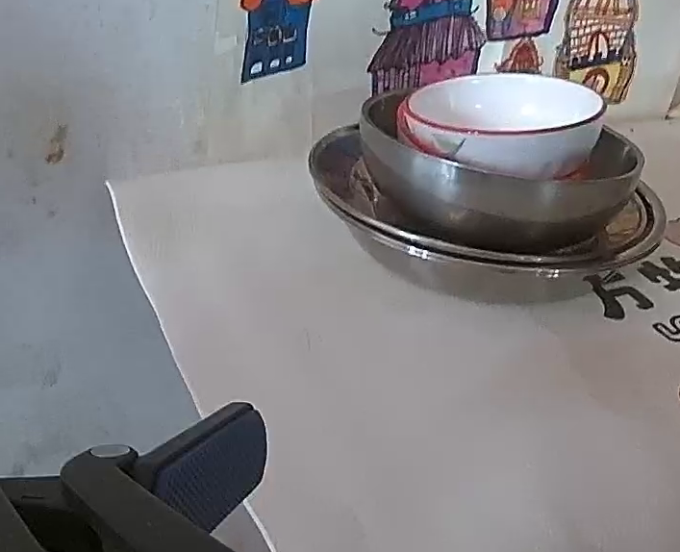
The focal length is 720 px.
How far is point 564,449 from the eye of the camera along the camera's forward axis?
22.3cm

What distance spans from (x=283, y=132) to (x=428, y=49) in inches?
3.98

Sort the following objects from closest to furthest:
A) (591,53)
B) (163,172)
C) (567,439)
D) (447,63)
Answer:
1. (567,439)
2. (163,172)
3. (447,63)
4. (591,53)

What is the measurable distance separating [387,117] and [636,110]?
28.5 centimetres

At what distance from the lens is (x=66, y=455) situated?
429mm

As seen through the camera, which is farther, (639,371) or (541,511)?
(639,371)

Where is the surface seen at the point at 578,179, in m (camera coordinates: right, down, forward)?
(0.096, -0.039, 0.280)

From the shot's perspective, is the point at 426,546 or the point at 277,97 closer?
the point at 426,546

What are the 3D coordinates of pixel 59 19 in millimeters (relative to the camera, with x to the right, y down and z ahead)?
(-139, -117, 312)

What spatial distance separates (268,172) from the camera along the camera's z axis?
15.00 inches

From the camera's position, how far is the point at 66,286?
37.9 centimetres

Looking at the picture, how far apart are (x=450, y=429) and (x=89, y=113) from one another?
0.235 m

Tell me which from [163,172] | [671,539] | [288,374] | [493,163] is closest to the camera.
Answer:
[671,539]

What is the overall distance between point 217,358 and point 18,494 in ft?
0.555

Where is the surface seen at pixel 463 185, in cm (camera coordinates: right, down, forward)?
(4.7, -3.5, 27.0)

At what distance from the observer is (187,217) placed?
33.8 cm

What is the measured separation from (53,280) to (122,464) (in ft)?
0.989

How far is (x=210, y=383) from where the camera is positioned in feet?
0.818

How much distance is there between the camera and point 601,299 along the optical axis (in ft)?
0.994

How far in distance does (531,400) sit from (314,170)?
0.449 feet

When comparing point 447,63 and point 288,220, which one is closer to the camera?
point 288,220

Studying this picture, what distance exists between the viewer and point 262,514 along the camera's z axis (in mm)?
200

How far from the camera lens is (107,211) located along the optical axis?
1.217 feet
